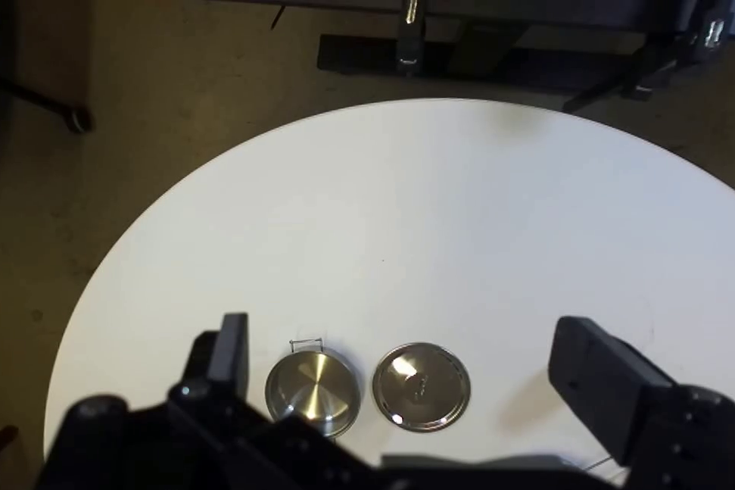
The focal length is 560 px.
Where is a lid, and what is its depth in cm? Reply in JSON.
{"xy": [422, 383], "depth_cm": 58.9}
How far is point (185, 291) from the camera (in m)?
0.632
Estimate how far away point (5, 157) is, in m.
1.551
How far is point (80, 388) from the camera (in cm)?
68.9
